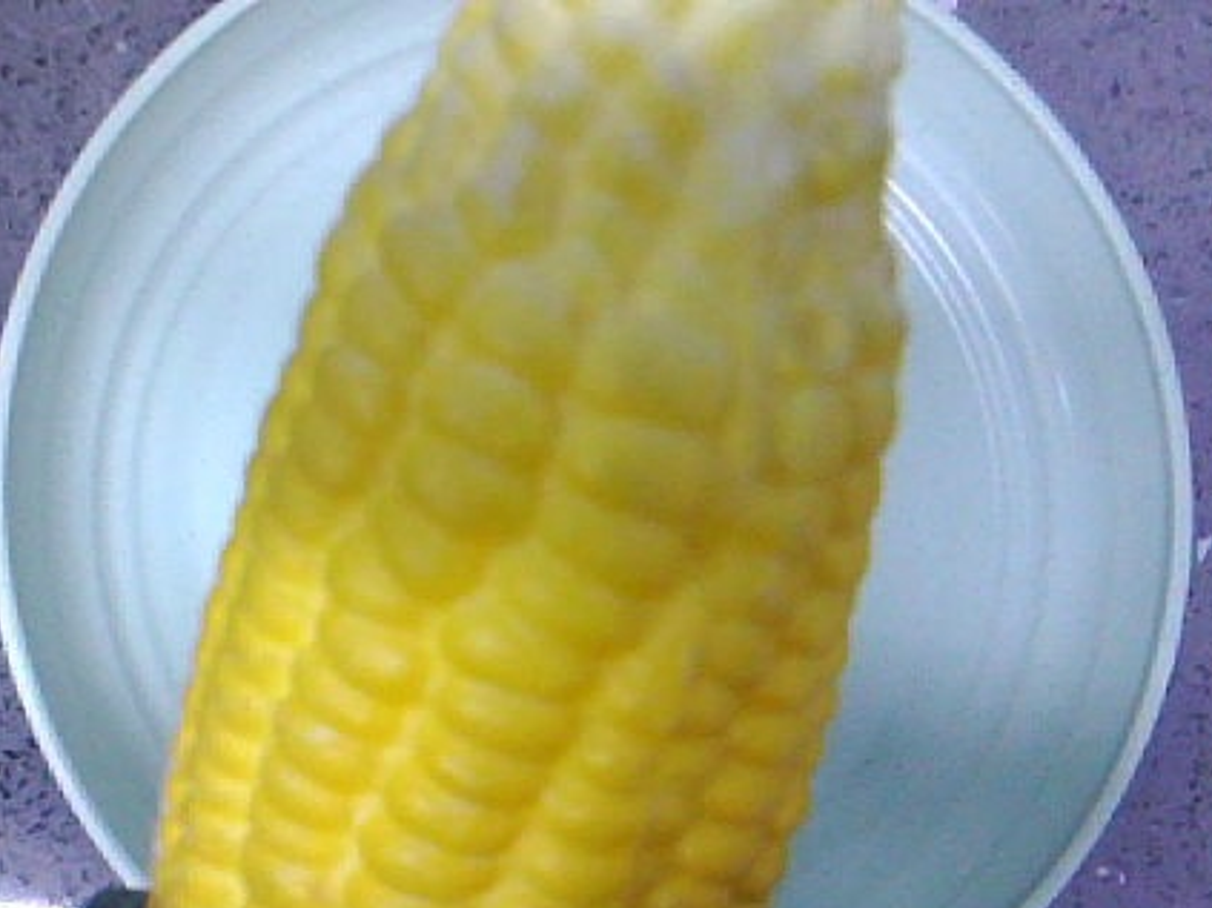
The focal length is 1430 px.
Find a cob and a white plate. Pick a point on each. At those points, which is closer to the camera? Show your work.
Cob: pixel (517, 688), depth ~ 8.4 cm
White plate: pixel (1018, 622), depth ~ 25.0 cm
Depths: 8.4 < 25.0
Closer: cob
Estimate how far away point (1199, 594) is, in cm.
27.3
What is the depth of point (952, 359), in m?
0.249
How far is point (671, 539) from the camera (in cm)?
8.1
